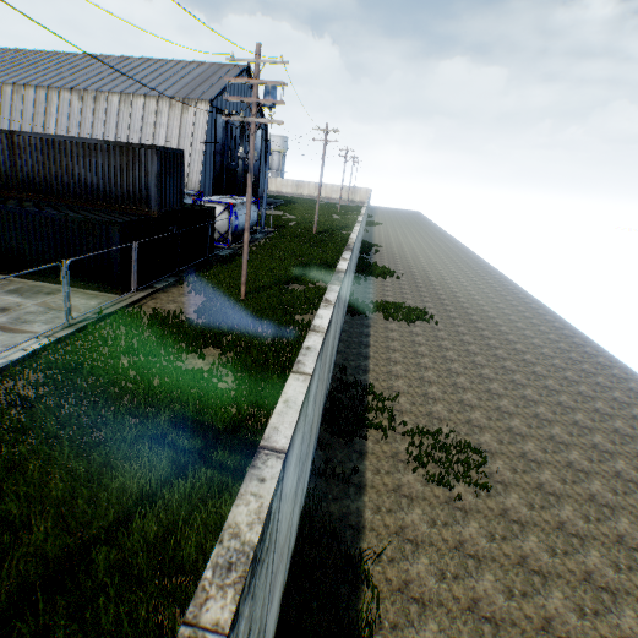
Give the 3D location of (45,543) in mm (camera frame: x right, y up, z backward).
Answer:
(-3808, -3109, -5399)

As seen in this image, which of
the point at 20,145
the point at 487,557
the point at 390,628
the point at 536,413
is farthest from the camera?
the point at 20,145

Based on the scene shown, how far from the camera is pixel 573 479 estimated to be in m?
9.21

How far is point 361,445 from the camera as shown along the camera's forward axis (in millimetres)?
9220

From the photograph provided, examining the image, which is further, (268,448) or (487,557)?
(487,557)

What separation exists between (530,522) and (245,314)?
406 inches

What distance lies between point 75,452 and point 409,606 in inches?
247

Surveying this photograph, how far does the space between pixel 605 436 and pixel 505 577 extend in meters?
6.38

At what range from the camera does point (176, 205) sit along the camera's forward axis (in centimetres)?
1841

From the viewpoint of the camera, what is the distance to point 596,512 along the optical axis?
837cm

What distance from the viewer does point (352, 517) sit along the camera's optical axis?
24.0 ft

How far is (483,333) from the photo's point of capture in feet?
56.8

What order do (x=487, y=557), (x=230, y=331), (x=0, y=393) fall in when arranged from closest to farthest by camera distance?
(x=487, y=557) < (x=0, y=393) < (x=230, y=331)

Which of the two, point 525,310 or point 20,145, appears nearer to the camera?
point 20,145

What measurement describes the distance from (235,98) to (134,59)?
153ft

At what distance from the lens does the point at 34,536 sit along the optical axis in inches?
212

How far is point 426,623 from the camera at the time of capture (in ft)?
19.1

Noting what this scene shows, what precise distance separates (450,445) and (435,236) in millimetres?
41102

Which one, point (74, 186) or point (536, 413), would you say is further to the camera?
point (74, 186)

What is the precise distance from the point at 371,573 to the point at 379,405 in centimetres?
507

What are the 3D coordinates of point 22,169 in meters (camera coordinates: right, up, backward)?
(-13.72, 6.92, -16.93)

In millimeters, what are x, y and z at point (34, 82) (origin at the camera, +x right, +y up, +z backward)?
(-31706, 26396, -40357)

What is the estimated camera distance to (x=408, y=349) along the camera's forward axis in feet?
48.2
